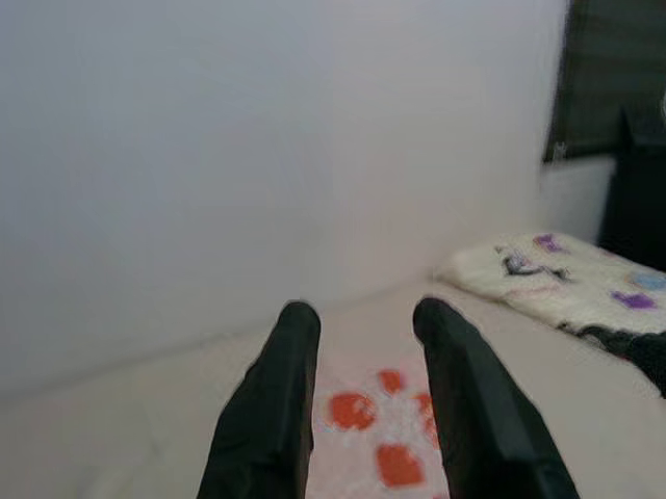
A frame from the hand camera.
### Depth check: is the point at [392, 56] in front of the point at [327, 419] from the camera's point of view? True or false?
False.

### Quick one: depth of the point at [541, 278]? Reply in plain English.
The camera is 122.9 cm from the point at [541, 278].

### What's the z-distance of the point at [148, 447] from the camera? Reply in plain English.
Maybe 67.5 cm.

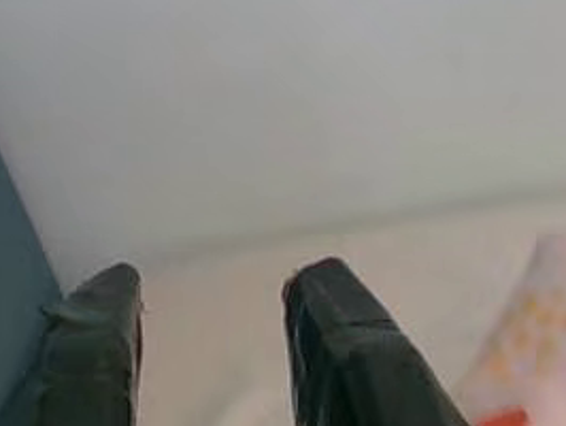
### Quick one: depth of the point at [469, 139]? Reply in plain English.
The camera is 91.4 cm from the point at [469, 139].

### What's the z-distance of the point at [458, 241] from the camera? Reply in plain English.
Maybe 90.9 cm.

